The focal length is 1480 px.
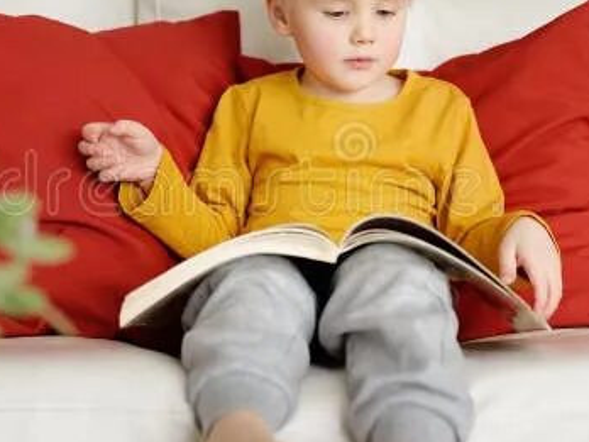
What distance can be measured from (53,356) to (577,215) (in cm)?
74

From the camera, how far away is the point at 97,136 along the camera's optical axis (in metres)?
1.74

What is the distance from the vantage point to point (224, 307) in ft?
4.86

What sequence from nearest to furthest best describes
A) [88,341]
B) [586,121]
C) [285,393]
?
1. [285,393]
2. [88,341]
3. [586,121]

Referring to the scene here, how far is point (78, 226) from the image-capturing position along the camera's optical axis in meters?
1.74

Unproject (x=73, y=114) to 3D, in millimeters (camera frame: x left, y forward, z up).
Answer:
(268, 1787, 129)

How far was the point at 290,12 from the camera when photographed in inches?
73.0

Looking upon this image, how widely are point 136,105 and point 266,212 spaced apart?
213 millimetres

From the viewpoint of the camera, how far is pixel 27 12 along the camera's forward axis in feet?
6.66

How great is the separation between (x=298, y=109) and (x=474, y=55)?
13.0 inches

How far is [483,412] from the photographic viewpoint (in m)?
1.44

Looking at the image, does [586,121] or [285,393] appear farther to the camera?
[586,121]

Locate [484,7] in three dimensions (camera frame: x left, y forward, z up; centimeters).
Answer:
(-28, 214, 31)

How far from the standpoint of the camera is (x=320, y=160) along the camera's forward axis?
181 centimetres

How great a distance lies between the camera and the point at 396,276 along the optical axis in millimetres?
1513

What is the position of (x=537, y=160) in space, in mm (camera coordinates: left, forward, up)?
(-312, 1915, 79)

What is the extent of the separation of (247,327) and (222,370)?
7 cm

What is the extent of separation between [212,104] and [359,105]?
0.66ft

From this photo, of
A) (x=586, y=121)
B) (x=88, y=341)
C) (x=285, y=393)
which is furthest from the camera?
(x=586, y=121)

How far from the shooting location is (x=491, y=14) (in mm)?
2135

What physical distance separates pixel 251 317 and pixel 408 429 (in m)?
0.21

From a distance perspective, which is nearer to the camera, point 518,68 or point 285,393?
point 285,393
